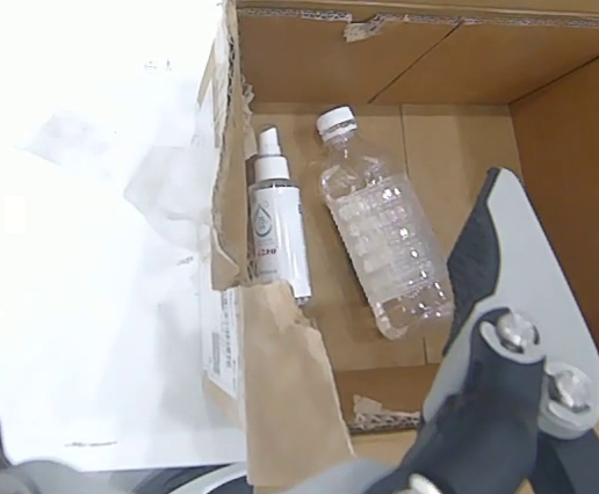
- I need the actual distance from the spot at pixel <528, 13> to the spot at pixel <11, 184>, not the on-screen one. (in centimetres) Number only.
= 39.1
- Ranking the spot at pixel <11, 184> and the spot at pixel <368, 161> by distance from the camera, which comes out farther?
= spot at pixel <368, 161>
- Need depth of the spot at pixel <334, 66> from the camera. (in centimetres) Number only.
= 40.1
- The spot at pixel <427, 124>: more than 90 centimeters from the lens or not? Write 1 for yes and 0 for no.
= 0
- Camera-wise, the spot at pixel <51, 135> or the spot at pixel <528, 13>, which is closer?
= spot at pixel <528, 13>
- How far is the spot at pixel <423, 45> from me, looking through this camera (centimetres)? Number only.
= 38.2
